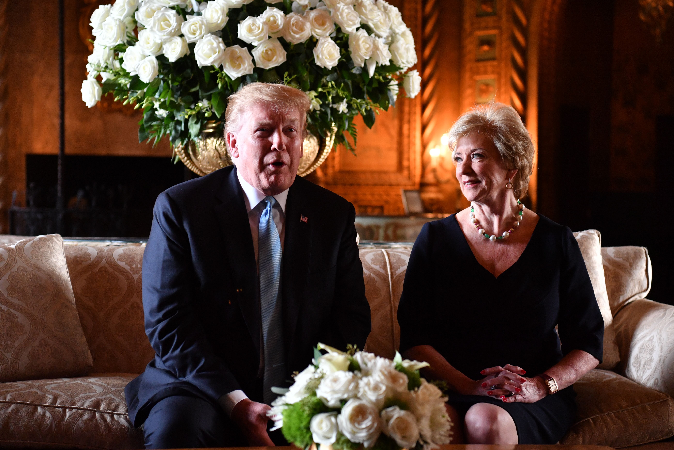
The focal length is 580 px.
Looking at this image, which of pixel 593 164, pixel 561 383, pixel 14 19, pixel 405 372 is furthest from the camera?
pixel 593 164

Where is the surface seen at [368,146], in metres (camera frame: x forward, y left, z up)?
(8.87, -0.48, 1.19)

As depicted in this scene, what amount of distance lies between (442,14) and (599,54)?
280cm

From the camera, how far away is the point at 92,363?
2.22 metres

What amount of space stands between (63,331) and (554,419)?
173 centimetres

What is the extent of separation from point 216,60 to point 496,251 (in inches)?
44.6

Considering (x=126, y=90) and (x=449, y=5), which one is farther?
(x=449, y=5)

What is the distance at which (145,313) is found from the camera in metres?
1.79

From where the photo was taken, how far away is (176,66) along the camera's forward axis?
1.98m

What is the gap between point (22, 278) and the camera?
214 centimetres

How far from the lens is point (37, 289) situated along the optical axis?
2.15 m

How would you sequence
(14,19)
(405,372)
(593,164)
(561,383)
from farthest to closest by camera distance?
(593,164) → (14,19) → (561,383) → (405,372)

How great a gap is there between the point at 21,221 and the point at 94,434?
20.6 ft

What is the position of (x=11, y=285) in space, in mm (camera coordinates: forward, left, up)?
(2125, 1187, -220)

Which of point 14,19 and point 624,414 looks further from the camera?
point 14,19

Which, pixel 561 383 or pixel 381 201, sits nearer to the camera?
pixel 561 383

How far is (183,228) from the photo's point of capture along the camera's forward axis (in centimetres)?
179

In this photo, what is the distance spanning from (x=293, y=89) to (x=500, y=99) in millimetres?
7259

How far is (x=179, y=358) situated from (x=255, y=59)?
959 millimetres

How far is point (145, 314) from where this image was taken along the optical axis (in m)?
1.80

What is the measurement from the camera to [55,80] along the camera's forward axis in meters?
8.23

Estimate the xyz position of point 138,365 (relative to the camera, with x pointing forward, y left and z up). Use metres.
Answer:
(2.29, 0.78, -0.55)

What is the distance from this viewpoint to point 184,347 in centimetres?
171
